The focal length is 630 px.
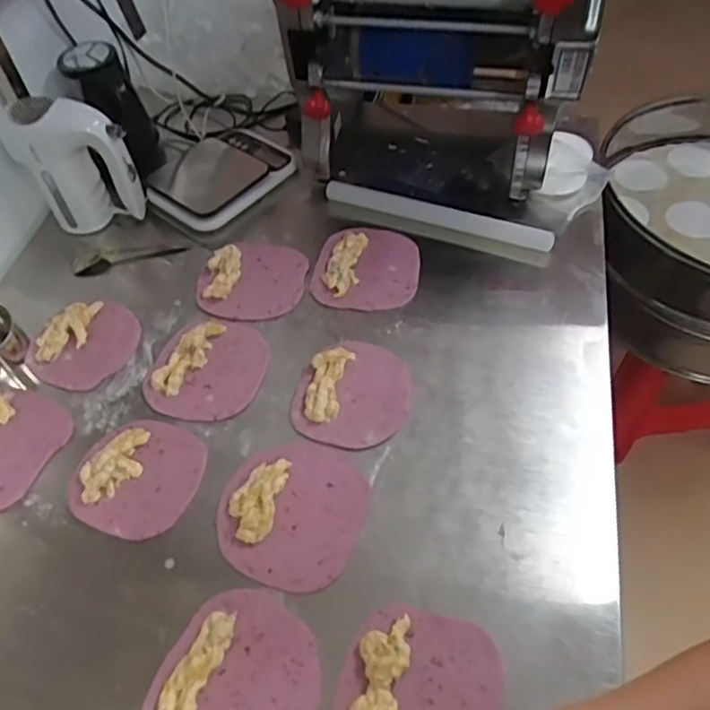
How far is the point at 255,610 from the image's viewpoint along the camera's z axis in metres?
0.58

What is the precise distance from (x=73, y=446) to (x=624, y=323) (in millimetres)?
888

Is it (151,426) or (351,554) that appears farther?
(151,426)

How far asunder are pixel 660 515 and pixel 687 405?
26.1 cm

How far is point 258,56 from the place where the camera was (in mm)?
1192

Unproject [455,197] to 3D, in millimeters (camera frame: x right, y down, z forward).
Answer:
(136, -212, 853)

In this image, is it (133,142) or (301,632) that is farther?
(133,142)

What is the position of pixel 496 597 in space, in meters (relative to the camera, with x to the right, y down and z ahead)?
(0.129, 0.221, 0.575)

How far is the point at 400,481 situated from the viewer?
2.146ft

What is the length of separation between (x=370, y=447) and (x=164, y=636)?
268 millimetres

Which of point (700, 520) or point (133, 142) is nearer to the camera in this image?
point (133, 142)

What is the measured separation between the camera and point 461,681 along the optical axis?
1.755 ft

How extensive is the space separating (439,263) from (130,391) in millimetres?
458

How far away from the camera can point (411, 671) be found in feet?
1.79

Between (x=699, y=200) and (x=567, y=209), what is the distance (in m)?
0.40

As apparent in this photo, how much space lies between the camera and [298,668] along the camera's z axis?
55.6 centimetres

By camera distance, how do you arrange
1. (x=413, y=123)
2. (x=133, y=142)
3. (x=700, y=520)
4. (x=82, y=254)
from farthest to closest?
(x=700, y=520) → (x=413, y=123) → (x=133, y=142) → (x=82, y=254)

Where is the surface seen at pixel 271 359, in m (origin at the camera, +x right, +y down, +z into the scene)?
(-0.099, 0.005, 0.749)

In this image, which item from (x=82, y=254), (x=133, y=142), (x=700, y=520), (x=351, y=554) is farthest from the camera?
(x=700, y=520)

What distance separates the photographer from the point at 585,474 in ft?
2.14

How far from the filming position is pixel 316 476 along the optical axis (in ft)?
2.17

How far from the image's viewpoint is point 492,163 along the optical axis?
89.3 centimetres

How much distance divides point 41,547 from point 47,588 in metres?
0.05
